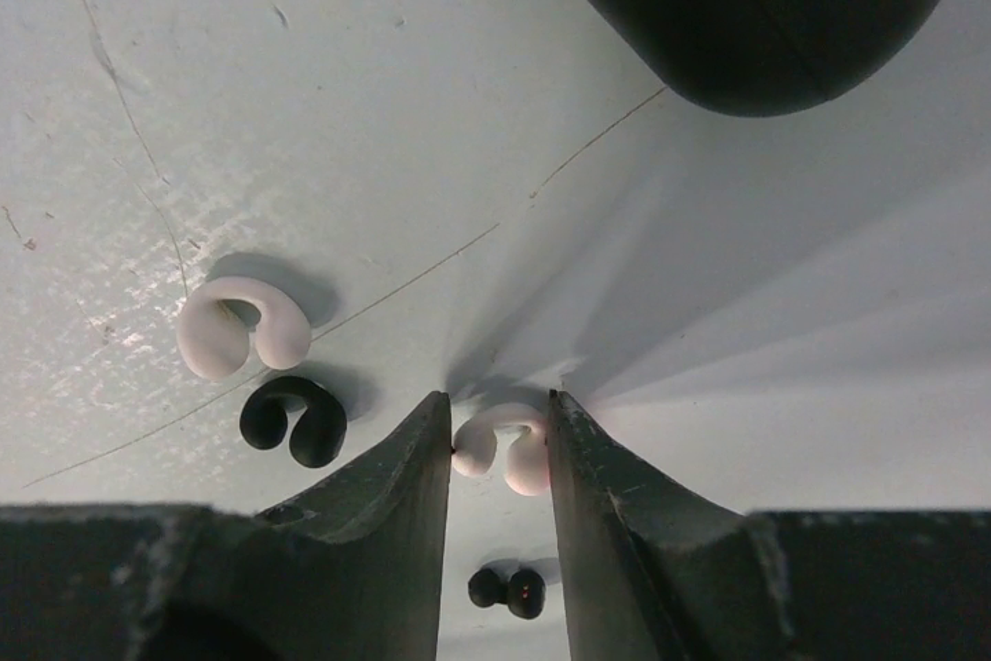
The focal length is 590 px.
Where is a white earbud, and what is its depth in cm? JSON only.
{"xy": [209, 329], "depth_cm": 12.9}
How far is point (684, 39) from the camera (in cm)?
7.3
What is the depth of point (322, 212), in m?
0.118
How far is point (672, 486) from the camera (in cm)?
8.7
